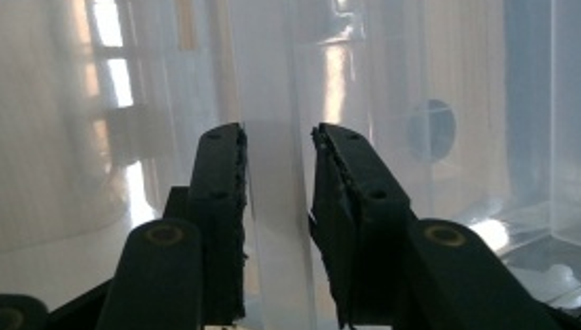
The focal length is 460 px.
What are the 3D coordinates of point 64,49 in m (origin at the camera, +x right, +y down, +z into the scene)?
(-0.115, -0.058, 0.219)

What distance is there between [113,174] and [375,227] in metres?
0.201

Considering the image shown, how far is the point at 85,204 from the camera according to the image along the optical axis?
0.242 m

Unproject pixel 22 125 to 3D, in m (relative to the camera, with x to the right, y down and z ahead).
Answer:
(-0.135, -0.019, 0.217)

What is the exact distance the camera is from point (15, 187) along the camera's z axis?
223 mm

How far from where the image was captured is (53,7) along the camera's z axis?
212 millimetres

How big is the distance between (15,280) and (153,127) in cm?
10.8

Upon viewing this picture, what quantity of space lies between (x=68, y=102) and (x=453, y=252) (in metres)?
0.212

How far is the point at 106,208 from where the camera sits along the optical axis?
24.8 cm

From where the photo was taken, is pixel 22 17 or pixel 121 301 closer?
pixel 121 301

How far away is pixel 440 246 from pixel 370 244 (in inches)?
0.44

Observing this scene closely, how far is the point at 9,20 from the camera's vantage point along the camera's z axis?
203 millimetres

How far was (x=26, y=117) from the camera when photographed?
21.7 centimetres

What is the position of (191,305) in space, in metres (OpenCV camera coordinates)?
(-0.012, 0.017, 0.057)

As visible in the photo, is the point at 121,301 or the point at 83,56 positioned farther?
the point at 83,56

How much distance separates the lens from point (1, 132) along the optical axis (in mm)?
213

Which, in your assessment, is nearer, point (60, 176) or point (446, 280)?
point (446, 280)

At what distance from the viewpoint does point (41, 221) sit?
23.4cm

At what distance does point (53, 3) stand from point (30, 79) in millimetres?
40

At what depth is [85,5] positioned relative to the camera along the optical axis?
0.720 feet

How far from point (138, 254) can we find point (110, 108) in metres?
0.191
